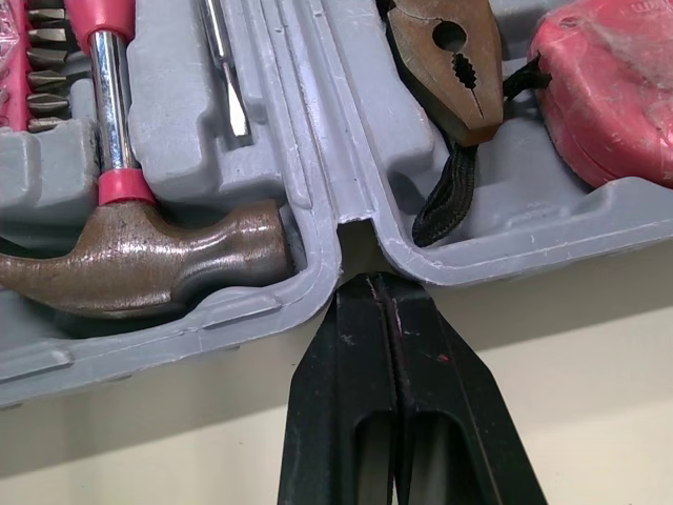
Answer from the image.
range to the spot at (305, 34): 0.105 meters
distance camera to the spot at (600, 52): 0.094 meters
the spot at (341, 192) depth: 0.092 meters
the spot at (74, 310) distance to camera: 0.090 meters
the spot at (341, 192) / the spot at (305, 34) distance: 0.046 meters
